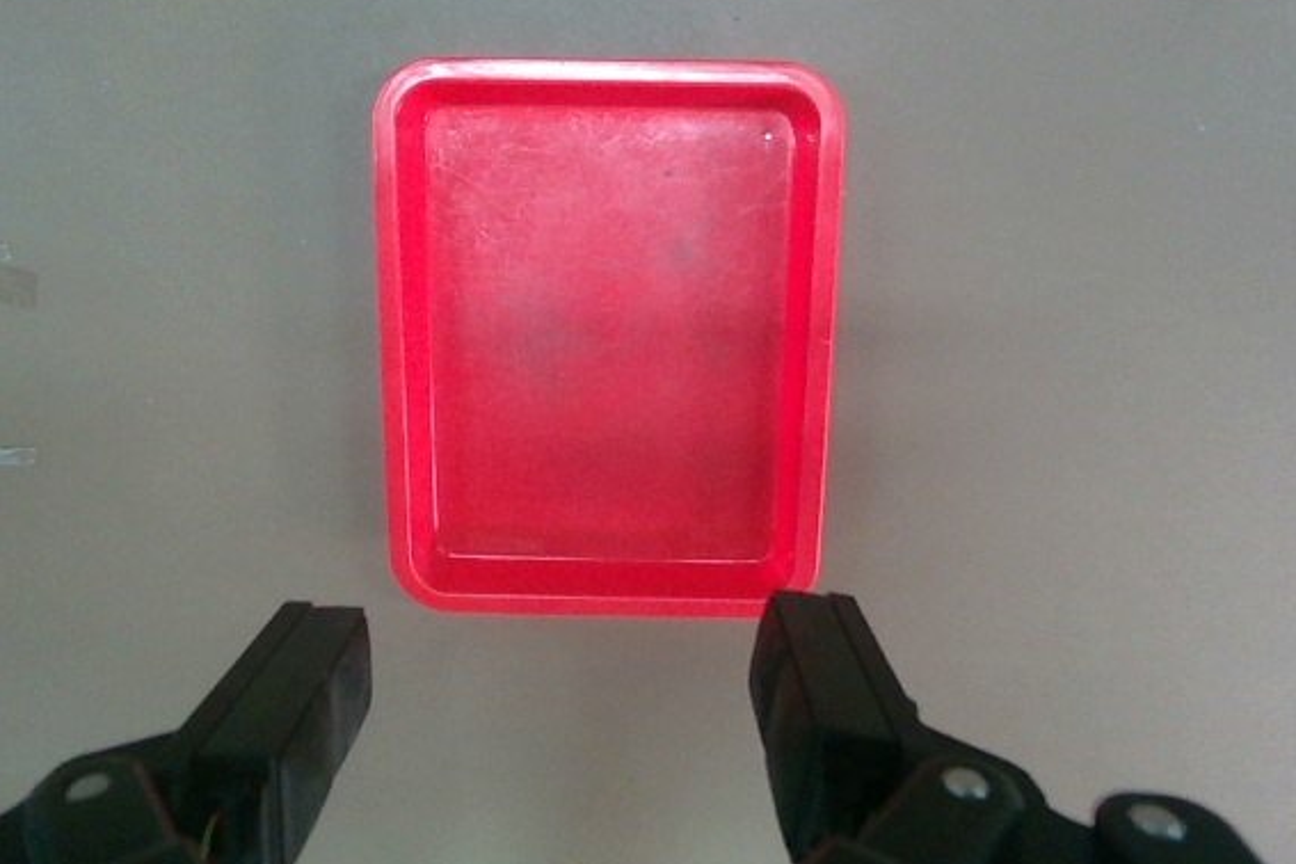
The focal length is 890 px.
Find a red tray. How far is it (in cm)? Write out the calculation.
Location: (606, 234)
Opposite edges: (602, 610), (608, 61)
Span in the image = sqrt((608 - 602)**2 + (610 - 61)**2) = 549 px
Real span ~ 32.9 cm
Distance from the camera = focal length * real span / span in the image = 890 * 32.9 / 549 = 53.3 cm
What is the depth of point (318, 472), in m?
0.57
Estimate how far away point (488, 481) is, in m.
0.56
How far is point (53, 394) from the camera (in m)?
0.56
